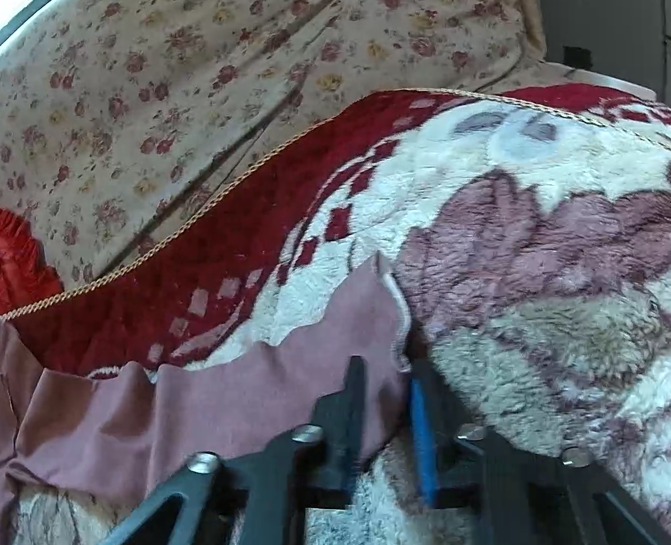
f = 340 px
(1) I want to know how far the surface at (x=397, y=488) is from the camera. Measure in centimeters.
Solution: 10.4 centimeters.
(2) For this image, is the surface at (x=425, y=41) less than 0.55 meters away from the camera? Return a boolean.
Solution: True
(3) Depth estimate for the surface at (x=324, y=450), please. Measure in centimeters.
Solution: 7.5 centimeters.
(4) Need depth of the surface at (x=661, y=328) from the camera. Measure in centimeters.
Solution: 5.9 centimeters.
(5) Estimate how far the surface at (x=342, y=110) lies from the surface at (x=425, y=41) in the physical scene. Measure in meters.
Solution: 0.150 meters.
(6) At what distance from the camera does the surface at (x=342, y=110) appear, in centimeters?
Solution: 32.3 centimeters.
